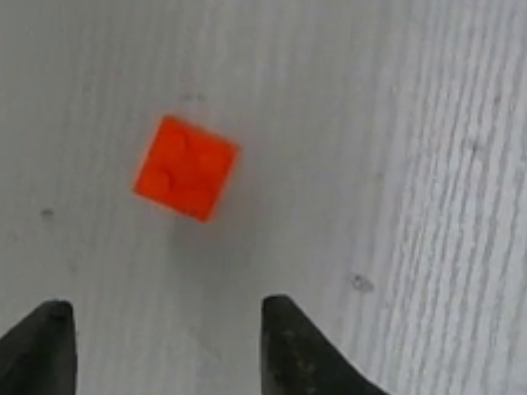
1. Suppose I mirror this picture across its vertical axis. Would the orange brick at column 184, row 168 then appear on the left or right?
right
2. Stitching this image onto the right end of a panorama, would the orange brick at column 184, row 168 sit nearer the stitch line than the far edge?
yes
